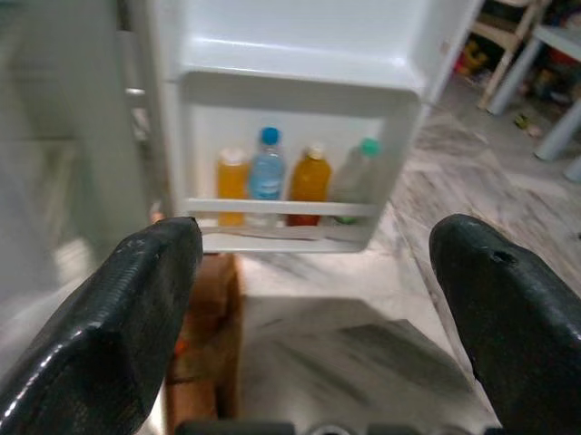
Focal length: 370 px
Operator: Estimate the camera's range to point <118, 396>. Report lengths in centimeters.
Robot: around 6.3 cm
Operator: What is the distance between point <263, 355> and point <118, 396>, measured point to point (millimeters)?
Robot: around 868 mm
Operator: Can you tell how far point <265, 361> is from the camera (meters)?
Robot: around 0.872 m
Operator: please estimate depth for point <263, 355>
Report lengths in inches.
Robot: around 34.6 in
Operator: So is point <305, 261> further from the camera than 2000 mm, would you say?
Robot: no
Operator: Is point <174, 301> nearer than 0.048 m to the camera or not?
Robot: no
